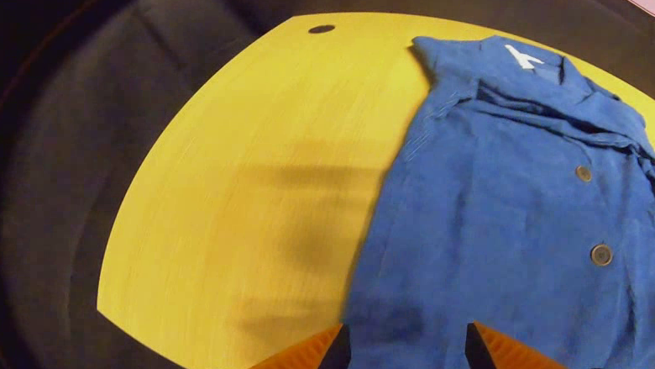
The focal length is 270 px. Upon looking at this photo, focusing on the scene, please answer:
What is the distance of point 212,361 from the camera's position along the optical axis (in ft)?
0.62

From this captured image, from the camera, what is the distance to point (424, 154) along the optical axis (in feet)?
0.81

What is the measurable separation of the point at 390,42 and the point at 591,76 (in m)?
0.44

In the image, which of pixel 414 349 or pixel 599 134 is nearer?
pixel 414 349

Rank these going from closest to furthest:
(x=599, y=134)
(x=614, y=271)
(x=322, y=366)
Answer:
(x=322, y=366) → (x=614, y=271) → (x=599, y=134)

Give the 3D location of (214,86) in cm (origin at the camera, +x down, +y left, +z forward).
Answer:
(-20.7, 21.5, 42.9)

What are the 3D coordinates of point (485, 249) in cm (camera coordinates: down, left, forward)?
(5.7, -12.7, 18.3)

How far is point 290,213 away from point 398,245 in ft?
0.34

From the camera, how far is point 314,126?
0.31 meters

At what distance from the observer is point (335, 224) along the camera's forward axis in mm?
233

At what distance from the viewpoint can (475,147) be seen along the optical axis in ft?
0.79

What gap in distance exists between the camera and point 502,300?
0.15 m

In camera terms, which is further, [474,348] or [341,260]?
[341,260]

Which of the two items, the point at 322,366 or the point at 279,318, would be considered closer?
the point at 322,366

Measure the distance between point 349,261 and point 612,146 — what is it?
1.215 ft

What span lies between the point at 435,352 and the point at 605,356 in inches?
6.59

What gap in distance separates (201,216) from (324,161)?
150 millimetres

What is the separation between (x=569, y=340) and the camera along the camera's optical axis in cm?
11.2

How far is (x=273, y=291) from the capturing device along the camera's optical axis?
21.3 cm

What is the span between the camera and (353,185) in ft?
0.83

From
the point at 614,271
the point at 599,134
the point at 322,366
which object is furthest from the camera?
the point at 599,134

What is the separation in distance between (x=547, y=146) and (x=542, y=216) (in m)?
0.10

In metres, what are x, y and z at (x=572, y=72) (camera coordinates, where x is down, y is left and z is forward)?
(-0.275, -0.401, 0.299)
